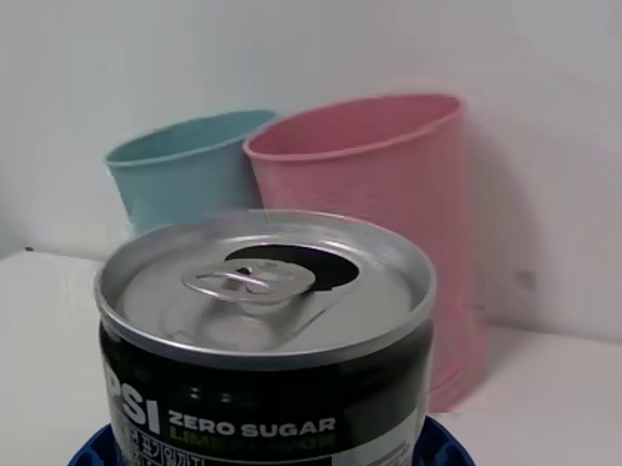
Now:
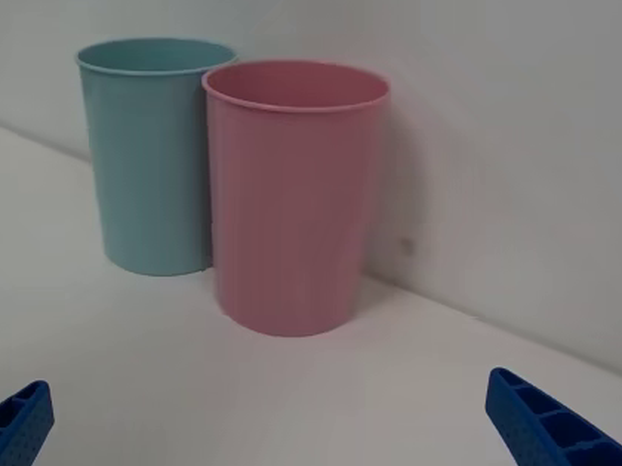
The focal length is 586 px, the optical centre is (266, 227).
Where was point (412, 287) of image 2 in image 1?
[543, 327]
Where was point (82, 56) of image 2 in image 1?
[111, 157]
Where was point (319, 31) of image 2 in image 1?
[359, 63]
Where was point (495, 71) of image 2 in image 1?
[583, 47]
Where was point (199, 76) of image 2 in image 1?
[240, 144]
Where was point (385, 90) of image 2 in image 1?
[457, 103]
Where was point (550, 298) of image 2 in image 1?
out of view
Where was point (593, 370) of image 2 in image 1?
out of view
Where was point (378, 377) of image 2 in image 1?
[543, 452]
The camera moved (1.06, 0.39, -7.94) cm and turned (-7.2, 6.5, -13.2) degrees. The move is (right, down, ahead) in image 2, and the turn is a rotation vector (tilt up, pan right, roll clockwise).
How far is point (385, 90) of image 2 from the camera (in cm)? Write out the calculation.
In image 1: (457, 103)
Lens distortion: small
With the camera's turn undone = (457, 103) rotated by (7.2, -6.5, 13.2) degrees = (422, 70)
Disparity in x = 422 − 385 = 37 px
Pixels from centre = 422 − 266 = 156 px
Depth = (focal length × move right − pixels from centre × move ahead) / disparity = (586 × 1.06 − 156 × (-7.94)) / 37 = (621.16 − (-1238.64)) / 37 = 1859.8 / 37 = 50.3 cm
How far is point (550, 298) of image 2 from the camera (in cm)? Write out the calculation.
In image 1: out of view, so can't triangulate
Depth ≈ 53.3 cm
